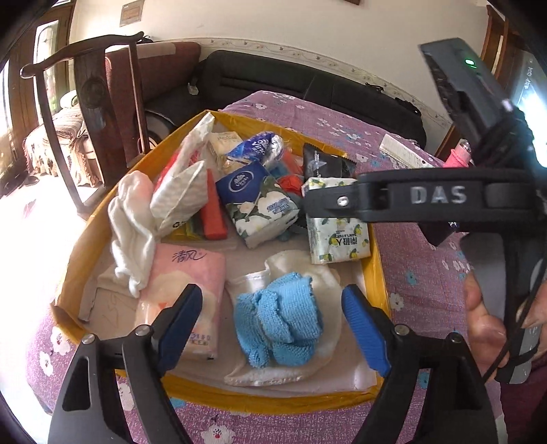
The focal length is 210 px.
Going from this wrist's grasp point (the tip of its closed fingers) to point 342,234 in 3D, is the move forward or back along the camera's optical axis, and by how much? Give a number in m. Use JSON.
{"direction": "forward", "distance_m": 0.037}

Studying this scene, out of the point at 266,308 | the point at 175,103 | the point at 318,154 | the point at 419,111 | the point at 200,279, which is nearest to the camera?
the point at 266,308

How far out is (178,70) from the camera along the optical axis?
3.478 feet

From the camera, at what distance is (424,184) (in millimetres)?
63

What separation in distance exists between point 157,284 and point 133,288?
1.7 centimetres

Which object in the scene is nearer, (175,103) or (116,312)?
(116,312)

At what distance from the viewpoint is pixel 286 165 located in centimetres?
25.2

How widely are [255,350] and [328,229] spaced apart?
10.7 centimetres

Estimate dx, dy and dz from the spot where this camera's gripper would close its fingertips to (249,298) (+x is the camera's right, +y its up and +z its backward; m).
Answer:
(-0.013, -0.006, 0.011)

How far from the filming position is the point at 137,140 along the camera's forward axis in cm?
103.0

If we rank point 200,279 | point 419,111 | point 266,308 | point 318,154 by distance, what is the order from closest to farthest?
point 266,308, point 200,279, point 318,154, point 419,111

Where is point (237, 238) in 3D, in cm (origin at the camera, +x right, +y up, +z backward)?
(-3.1, -0.8, -18.4)

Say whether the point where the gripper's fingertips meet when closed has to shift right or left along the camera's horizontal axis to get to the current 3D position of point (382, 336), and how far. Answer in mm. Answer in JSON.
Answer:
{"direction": "right", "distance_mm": 45}

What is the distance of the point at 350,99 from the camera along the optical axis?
4.009ft

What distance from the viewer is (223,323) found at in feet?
0.420

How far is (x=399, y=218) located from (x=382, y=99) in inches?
65.72

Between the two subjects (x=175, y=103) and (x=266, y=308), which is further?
(x=175, y=103)

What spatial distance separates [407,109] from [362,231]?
5.619ft

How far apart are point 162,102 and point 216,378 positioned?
4.612 feet

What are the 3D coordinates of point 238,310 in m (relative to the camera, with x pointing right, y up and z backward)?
(-0.021, -0.048, -0.119)

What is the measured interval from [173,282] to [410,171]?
0.141 meters

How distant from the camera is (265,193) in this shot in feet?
0.595

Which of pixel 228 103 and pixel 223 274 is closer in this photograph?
pixel 223 274

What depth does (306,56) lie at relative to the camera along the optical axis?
3.954 ft

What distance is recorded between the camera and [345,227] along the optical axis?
0.170m

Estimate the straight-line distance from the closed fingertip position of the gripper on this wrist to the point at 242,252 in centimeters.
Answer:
5.8

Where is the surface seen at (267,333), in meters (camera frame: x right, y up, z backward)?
(-0.002, -0.056, -0.104)
